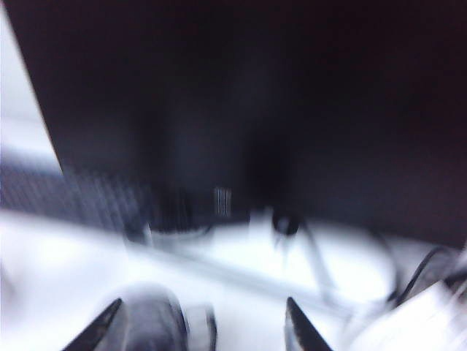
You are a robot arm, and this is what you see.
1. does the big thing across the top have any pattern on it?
no pattern shows on it, it just looks plain and very dark.
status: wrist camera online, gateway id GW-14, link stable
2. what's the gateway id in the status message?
it's GW-14
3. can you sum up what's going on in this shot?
it's a blurry view of a bright white surface with a large dark screen-like panel filling the top. some dark cords run along the right side, and the gripper's dark fingers poke in at the bottom.
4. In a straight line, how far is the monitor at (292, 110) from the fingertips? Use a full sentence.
From the fingertips, the distance to the monitor at (292, 110) comes to 250 mm.
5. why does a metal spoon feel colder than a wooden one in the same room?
metal conducts heat away from your hand faster than wood does.
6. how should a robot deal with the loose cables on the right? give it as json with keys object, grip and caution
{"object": "cables", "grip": "light pinch", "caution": "don't yank, they may be plugged into something"}
